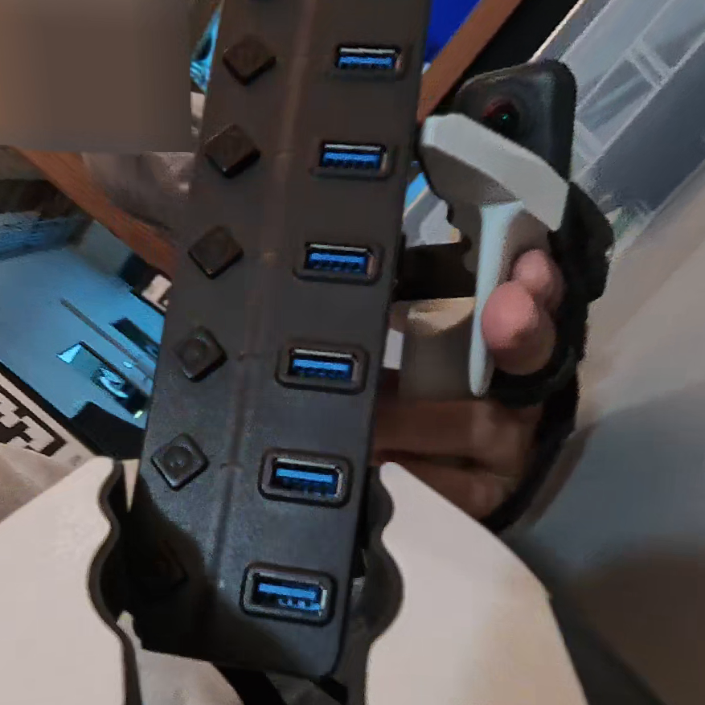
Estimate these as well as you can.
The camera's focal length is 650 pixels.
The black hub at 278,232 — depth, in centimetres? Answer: About 13.7 cm.
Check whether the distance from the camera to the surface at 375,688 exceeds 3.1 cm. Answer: yes
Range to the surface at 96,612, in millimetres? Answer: I'd estimate 78 mm.
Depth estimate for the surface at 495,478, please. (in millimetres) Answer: The surface at 495,478 sits about 226 mm away.
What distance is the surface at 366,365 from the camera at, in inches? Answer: 5.0 in from the camera.
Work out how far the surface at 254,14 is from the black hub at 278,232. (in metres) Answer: About 0.049 m apart.
